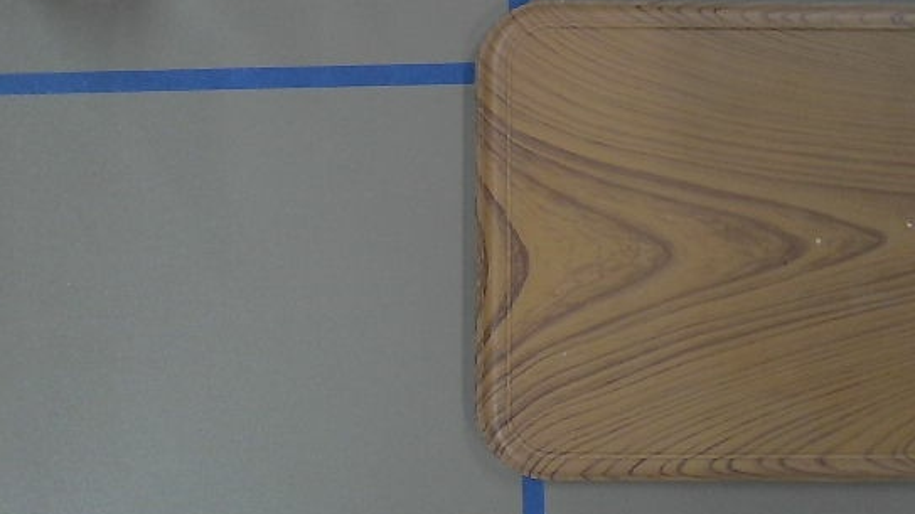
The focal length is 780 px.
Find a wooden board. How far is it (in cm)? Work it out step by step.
Position in the image: (725, 198)
Edges: (723, 7), (723, 477)
Apparent size = 477 - 7 = 470 px
Actual size ~ 21.2 cm
Distance = focal length * actual size / apparent size = 780 * 21.2 / 470 = 35.2 cm
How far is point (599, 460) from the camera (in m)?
0.352
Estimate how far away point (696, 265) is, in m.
0.354
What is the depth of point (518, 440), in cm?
35.2
